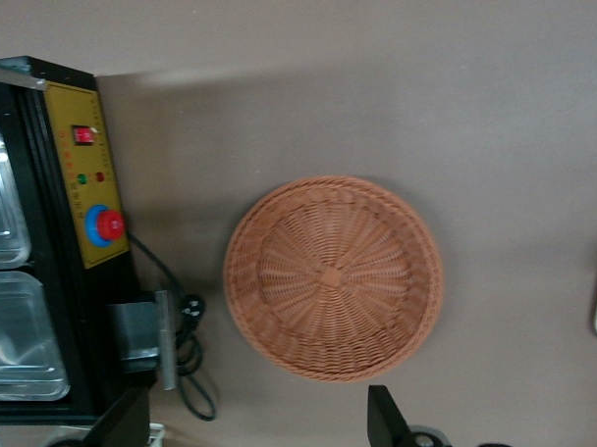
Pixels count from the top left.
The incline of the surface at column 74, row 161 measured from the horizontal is 90°.
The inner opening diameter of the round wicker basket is 27.1 cm.
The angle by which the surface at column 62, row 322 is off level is 1°.
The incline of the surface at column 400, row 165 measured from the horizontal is 0°.
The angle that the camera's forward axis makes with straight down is 14°.
